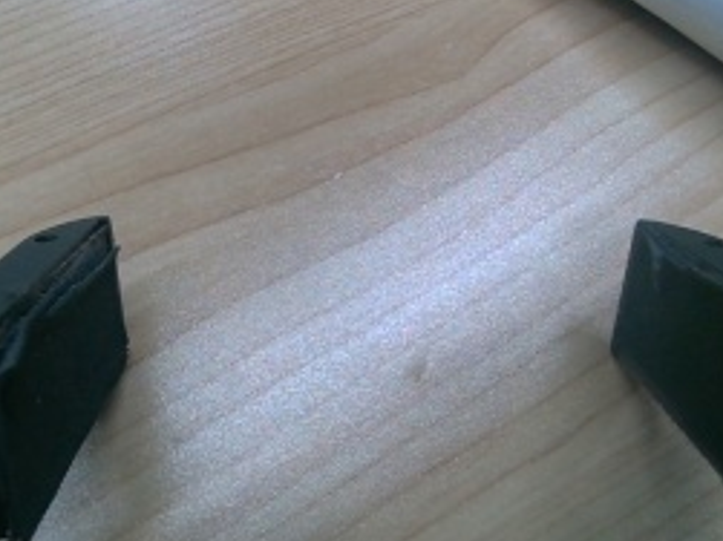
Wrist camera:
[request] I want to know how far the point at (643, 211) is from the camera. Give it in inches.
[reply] Around 4.7 in.
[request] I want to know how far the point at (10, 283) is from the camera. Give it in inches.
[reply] Around 2.7 in.
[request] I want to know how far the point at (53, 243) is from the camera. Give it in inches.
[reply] Around 3.1 in.
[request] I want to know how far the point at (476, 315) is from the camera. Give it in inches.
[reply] Around 4.2 in.
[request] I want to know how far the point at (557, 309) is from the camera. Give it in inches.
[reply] Around 4.3 in.
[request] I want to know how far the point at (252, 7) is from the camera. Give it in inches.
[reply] Around 5.2 in.
